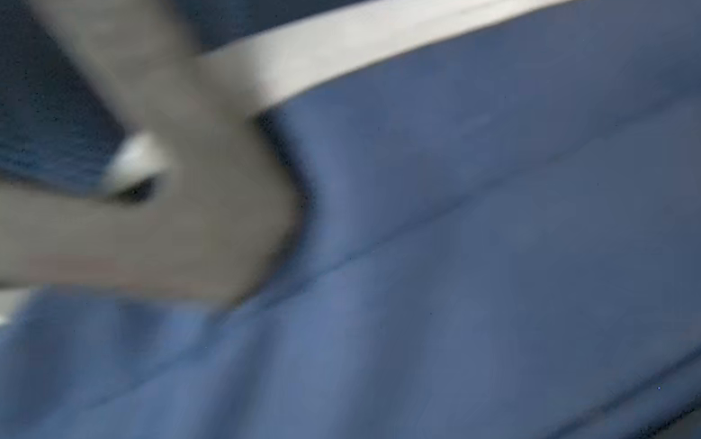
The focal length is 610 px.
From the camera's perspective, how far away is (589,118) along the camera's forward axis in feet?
0.286

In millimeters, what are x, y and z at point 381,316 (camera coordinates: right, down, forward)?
(4, 11, 77)

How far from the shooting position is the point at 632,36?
0.093m

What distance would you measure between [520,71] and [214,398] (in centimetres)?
6.0

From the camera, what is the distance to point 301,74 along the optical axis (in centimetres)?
8.9

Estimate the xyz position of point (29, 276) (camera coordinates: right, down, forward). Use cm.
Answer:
(-3.2, 0.6, 7.0)

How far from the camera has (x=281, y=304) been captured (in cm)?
7.7

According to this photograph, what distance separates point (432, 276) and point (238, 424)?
28 millimetres

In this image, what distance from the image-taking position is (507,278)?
79 millimetres

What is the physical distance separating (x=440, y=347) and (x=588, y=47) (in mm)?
51

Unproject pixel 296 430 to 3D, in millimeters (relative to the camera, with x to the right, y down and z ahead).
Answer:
(-6, 23, 74)

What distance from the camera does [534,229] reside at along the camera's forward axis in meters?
0.081

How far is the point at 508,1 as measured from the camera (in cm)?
9.7

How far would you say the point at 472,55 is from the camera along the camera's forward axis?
0.297 feet

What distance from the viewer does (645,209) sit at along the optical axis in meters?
0.083

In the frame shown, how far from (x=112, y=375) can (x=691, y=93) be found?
9.2 cm

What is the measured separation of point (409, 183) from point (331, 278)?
0.052ft
